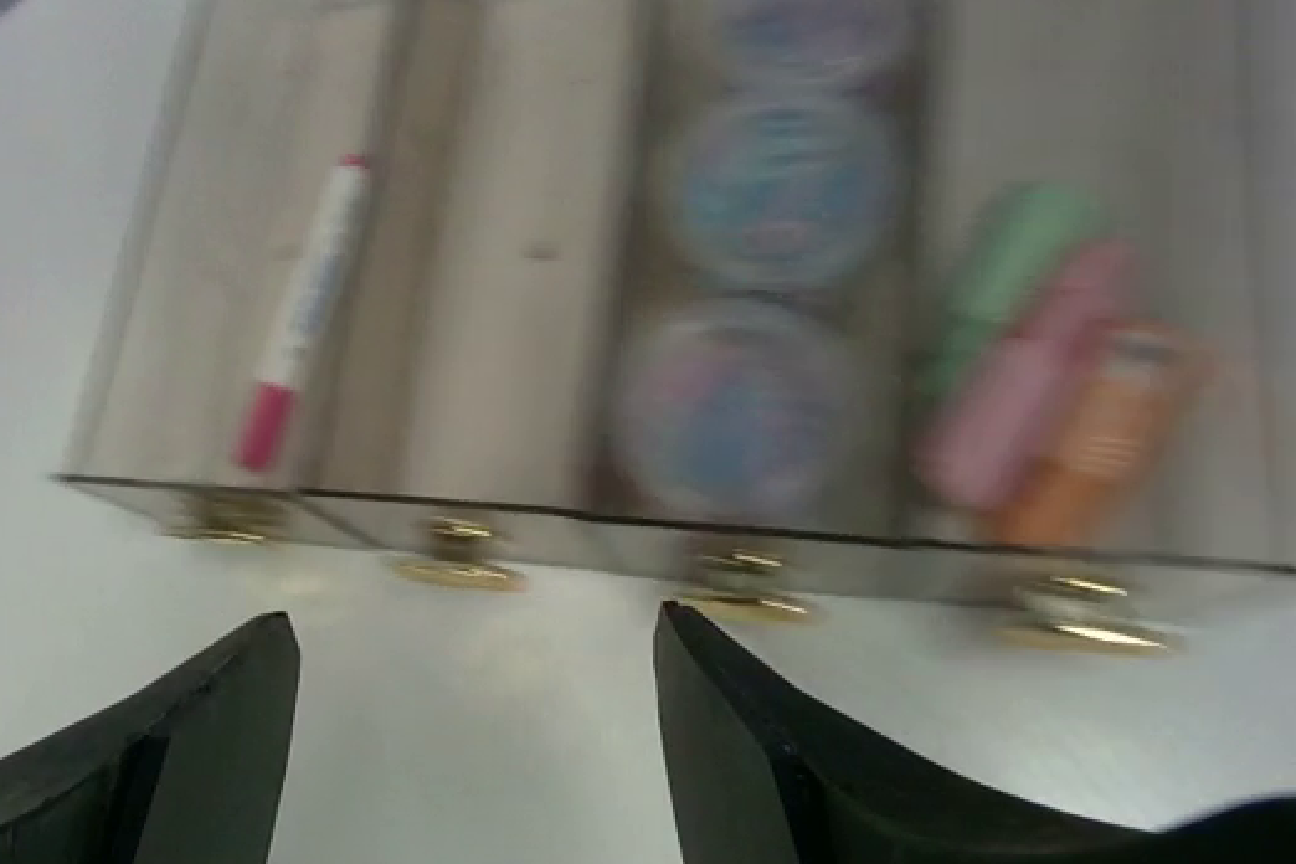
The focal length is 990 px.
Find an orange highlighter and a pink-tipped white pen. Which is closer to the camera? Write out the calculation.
Orange highlighter: pixel (1153, 371), depth ~ 26.8 cm
Pink-tipped white pen: pixel (319, 274), depth ~ 35.6 cm
Depths: 26.8 < 35.6
Answer: orange highlighter
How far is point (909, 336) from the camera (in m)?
0.248
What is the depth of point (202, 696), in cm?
10.7
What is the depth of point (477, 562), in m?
0.276
